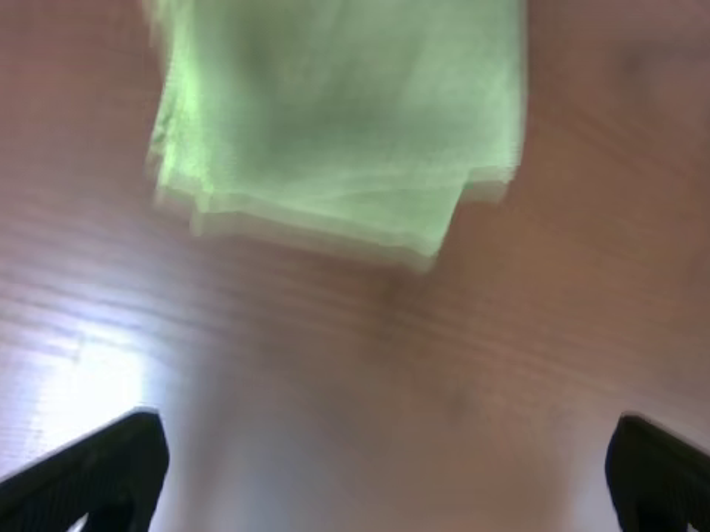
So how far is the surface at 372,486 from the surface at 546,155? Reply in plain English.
distance from the surface at 372,486 to the surface at 546,155 is roughly 9.6in

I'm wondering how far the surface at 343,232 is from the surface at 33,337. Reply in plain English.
The real-world distance between the surface at 33,337 and the surface at 343,232 is approximately 6.6in.

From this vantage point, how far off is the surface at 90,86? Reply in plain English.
The distance between the camera and the surface at 90,86 comes out to 9.0in.

